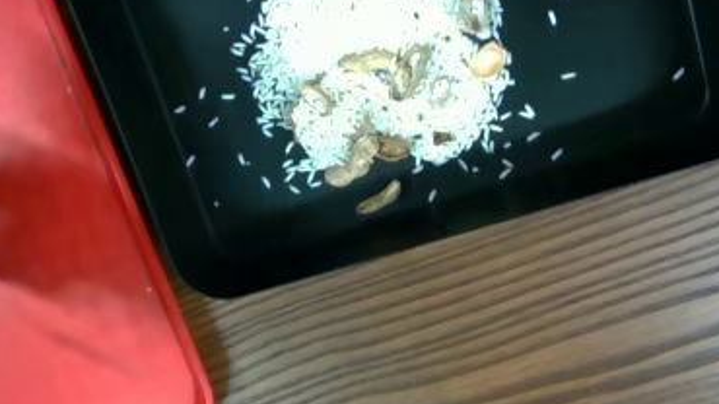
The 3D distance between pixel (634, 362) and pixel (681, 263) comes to 0.056m.
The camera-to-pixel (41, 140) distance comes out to 0.328m.
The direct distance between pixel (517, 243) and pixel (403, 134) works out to 0.080m.
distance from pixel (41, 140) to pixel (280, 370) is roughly 0.183m
